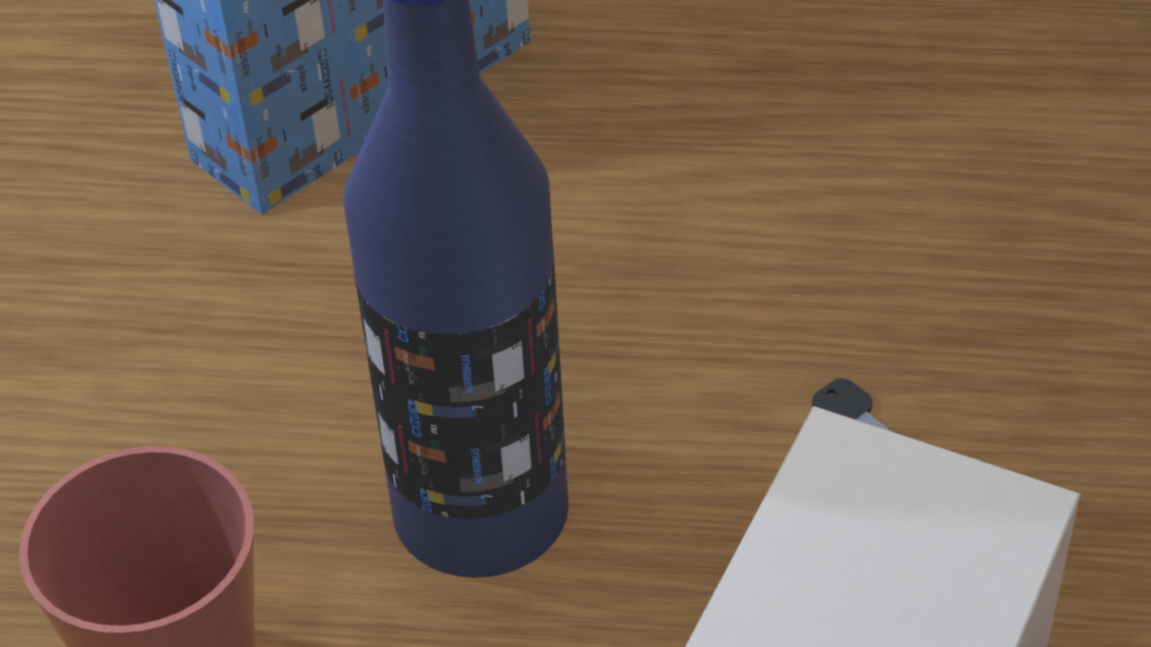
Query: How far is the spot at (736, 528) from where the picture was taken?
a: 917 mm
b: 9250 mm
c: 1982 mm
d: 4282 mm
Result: a
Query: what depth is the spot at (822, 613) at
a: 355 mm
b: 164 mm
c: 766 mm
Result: c
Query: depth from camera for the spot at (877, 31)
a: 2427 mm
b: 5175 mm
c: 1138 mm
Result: c
